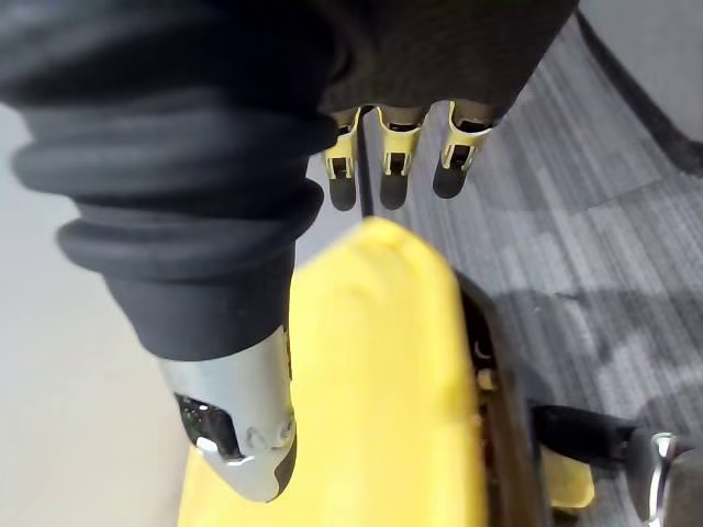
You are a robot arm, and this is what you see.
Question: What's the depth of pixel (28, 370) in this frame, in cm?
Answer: I'd say 30.2 cm.

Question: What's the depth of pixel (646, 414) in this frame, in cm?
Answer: I'd say 45.1 cm.

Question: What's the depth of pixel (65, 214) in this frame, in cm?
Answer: I'd say 37.0 cm.

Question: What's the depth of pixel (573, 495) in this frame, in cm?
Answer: I'd say 43.6 cm.

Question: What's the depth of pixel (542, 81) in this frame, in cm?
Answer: I'd say 74.1 cm.

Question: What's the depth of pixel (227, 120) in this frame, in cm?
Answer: I'd say 4.4 cm.

